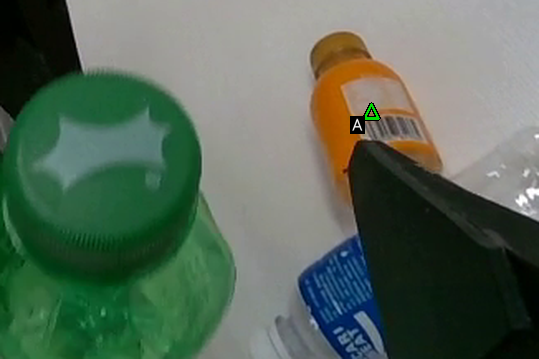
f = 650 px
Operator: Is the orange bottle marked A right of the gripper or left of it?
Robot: The orange bottle marked A? right.
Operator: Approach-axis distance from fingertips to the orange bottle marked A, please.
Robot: It's 15.0 centimeters.
